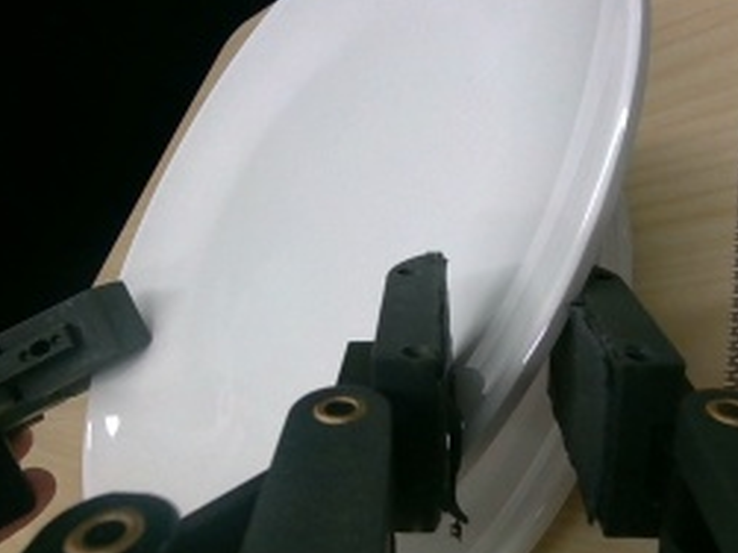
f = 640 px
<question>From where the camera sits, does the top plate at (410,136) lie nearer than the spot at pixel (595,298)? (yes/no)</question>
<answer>no</answer>
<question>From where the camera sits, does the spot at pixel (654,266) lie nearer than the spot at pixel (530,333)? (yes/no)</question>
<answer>no</answer>
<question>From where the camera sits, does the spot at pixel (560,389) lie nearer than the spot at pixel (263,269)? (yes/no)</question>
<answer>yes</answer>
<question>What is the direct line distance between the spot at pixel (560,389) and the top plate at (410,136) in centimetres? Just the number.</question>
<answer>11.3</answer>
